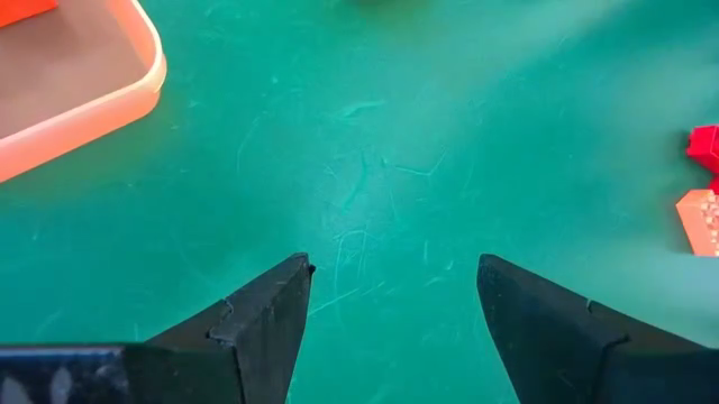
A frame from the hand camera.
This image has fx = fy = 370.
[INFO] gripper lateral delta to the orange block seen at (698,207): Right: 34.2 centimetres
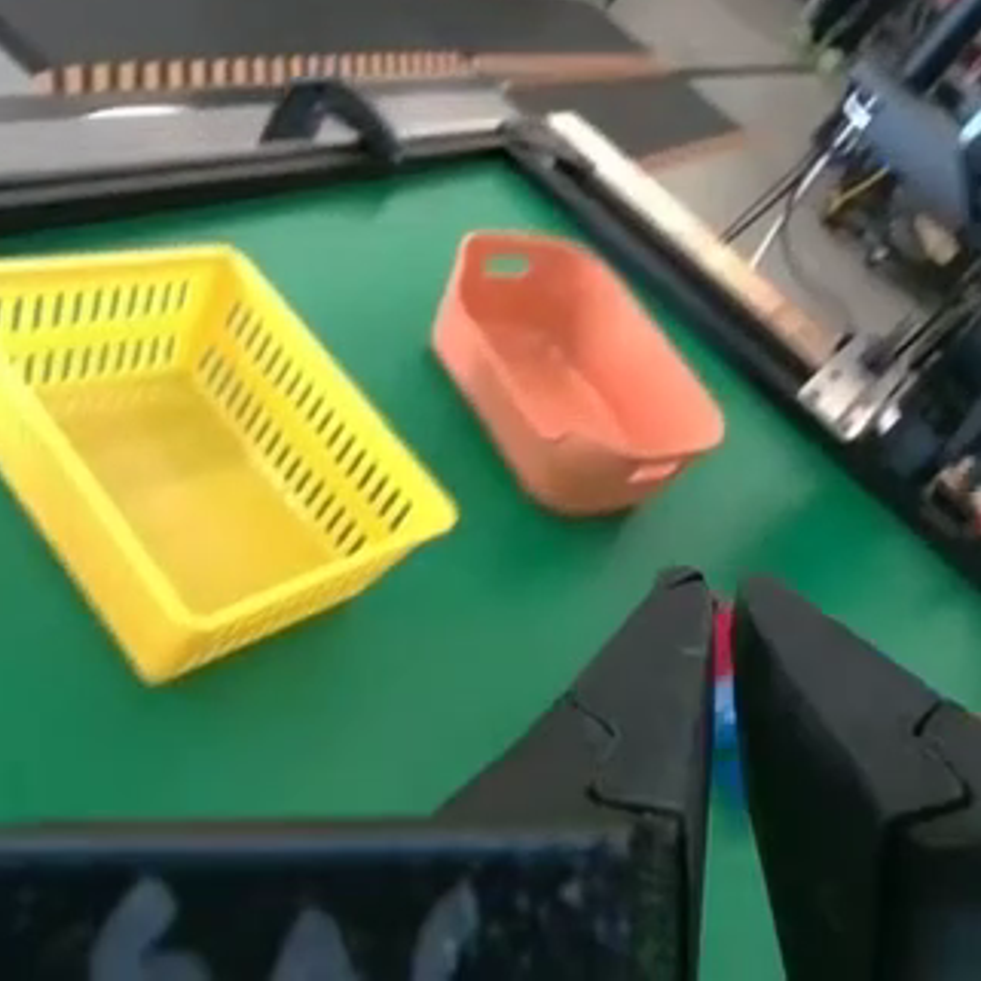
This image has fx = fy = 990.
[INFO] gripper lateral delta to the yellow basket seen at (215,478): Left: 17.7 centimetres
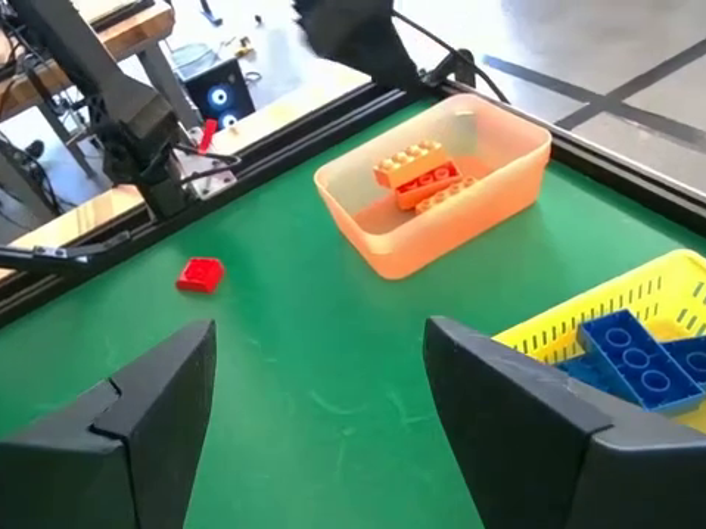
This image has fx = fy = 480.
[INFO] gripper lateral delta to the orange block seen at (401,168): Right: 10.4 centimetres
